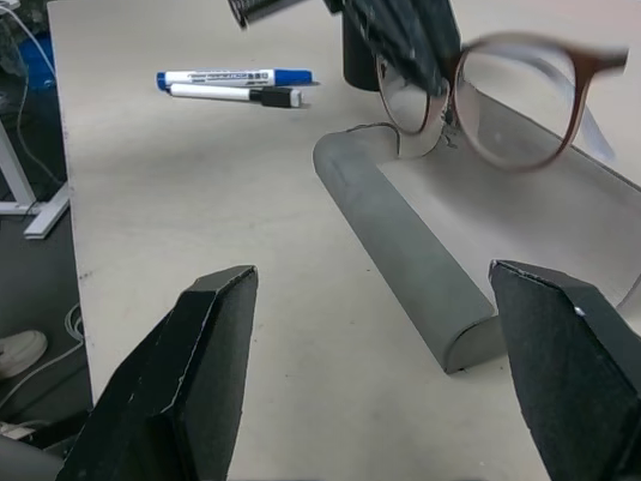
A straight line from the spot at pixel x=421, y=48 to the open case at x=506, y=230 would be 0.10 meters long.
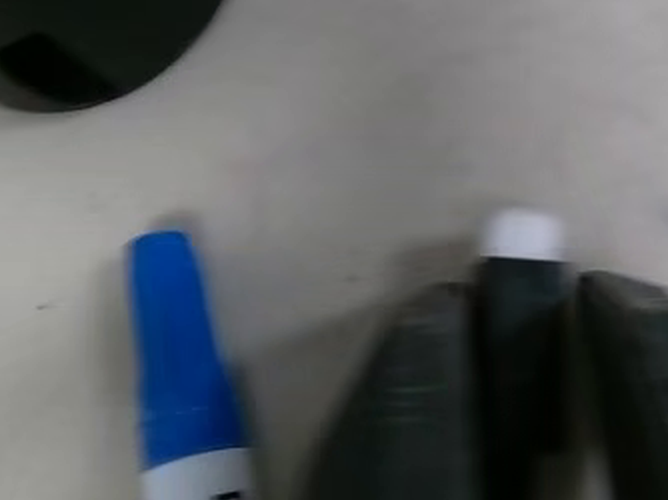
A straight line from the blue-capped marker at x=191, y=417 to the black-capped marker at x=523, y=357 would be 0.05 meters long.
